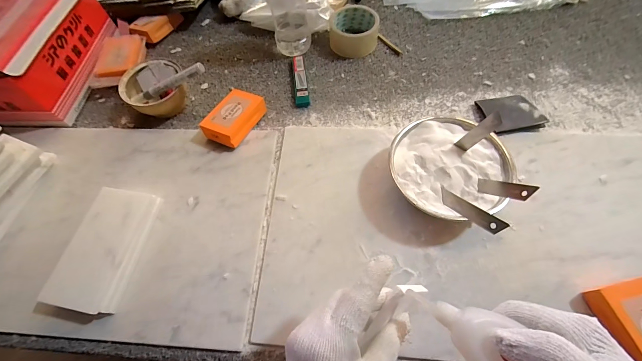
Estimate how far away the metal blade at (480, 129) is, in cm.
37.3
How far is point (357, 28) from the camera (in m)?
0.522
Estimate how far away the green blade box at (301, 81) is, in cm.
51.7
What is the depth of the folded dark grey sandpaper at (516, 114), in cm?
45.5
